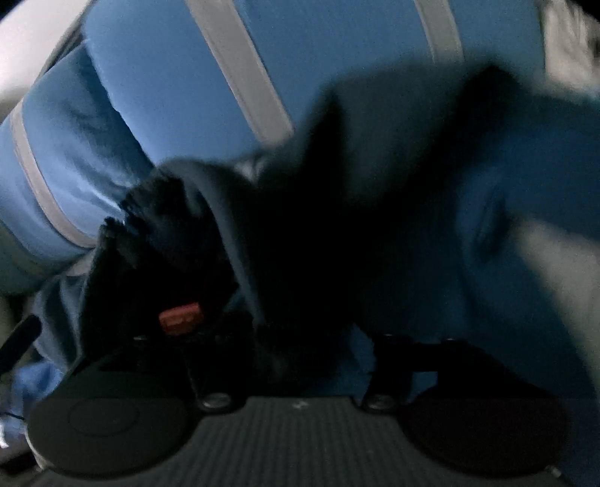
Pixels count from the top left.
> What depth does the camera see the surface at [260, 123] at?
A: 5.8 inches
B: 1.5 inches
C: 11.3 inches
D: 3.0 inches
C: 11.3 inches
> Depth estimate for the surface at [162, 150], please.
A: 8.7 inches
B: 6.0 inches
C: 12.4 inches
C: 12.4 inches
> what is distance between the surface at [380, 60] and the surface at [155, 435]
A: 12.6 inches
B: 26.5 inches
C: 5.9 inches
A: 12.6 inches
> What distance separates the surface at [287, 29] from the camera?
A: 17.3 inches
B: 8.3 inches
B: 8.3 inches
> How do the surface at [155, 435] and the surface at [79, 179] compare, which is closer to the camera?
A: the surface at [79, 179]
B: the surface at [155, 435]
B: the surface at [155, 435]
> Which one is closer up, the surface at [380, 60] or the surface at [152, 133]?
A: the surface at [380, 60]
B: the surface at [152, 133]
A: the surface at [380, 60]
